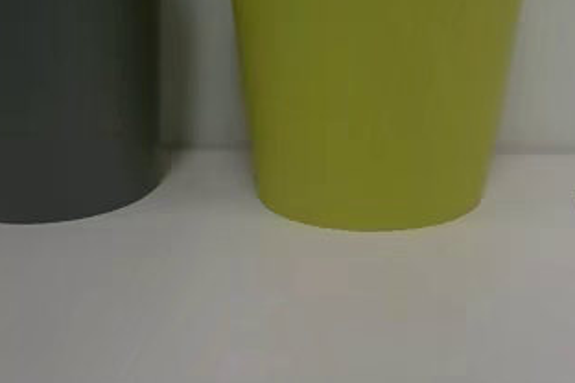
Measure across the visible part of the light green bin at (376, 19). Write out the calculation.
Actual size ≈ 16.8 cm
Edge pixels: (237, 36), (520, 3)
Size in pixels = √((520 - 237)² + (36 - 3)²) = 285 px
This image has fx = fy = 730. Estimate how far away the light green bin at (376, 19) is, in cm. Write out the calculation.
Distance from the camera = focal length · actual size / size in pixels = 730 · 16.8 / 285 = 43.0 cm
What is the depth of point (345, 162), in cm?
43.9
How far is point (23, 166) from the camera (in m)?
0.486
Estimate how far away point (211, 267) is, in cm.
42.4
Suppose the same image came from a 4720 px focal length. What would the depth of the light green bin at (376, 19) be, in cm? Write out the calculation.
Distance from the camera = focal length · actual size / size in pixels = 4720 · 16.8 / 285 = 278.2 cm
